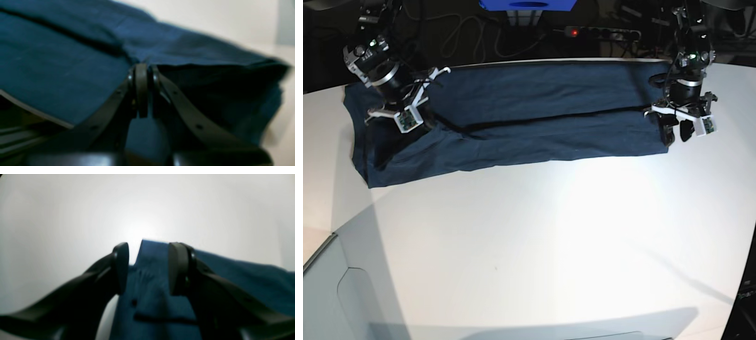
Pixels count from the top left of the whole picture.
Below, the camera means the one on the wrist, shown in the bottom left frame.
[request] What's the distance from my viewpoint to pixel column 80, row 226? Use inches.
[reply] 8.3 in.
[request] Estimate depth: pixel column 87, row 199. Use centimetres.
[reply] 22.8 cm.
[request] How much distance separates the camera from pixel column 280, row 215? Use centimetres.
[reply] 24.5 cm.
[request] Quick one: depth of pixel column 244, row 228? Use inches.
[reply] 9.0 in.
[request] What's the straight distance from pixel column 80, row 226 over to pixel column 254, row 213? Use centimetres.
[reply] 32.7 cm.
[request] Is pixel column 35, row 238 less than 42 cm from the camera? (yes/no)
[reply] Yes.
